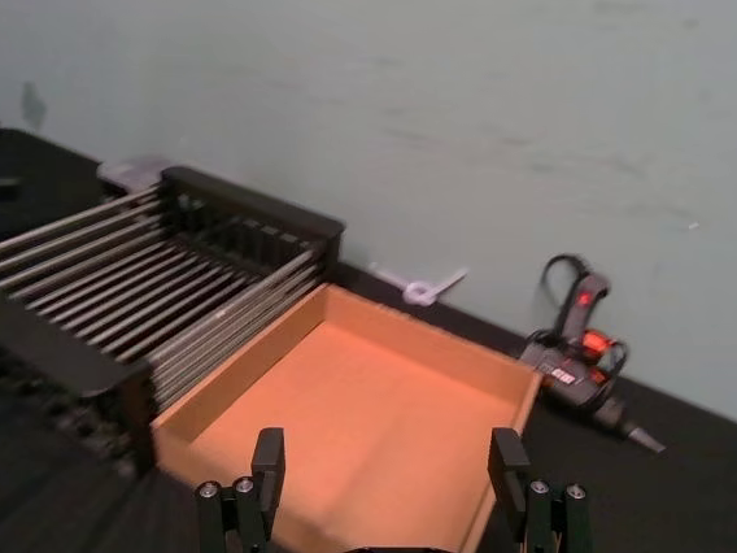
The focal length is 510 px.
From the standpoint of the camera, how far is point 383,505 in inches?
12.69

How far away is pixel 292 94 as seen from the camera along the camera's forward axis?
53.0cm

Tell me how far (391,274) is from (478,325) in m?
0.111

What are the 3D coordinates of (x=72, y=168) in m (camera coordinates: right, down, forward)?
(-0.422, -0.154, 0.728)

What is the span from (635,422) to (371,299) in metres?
0.259

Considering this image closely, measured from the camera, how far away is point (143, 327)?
1.408 feet

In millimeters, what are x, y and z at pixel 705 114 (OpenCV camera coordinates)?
(231, -111, 349)

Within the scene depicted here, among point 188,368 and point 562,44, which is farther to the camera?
point 562,44

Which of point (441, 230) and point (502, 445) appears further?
point (441, 230)

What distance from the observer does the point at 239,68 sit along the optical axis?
0.556 m

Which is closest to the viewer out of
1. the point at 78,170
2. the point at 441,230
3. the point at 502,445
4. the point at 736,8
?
the point at 502,445

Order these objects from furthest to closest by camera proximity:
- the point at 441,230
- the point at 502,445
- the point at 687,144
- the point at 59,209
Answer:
1. the point at 59,209
2. the point at 441,230
3. the point at 687,144
4. the point at 502,445

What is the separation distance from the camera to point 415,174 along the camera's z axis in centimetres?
48.6

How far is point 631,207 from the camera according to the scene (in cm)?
39.6

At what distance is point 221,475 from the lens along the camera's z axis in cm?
29.7

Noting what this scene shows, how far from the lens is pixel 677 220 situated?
38.3 cm

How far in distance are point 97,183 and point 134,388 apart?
0.506m

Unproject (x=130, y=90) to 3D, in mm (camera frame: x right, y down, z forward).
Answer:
(-310, -242, 668)

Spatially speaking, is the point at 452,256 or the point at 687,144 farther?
the point at 452,256

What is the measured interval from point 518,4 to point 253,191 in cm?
28.2

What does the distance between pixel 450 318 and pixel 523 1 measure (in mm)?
276

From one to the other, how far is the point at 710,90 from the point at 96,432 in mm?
472

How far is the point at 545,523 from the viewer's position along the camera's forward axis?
0.142 metres
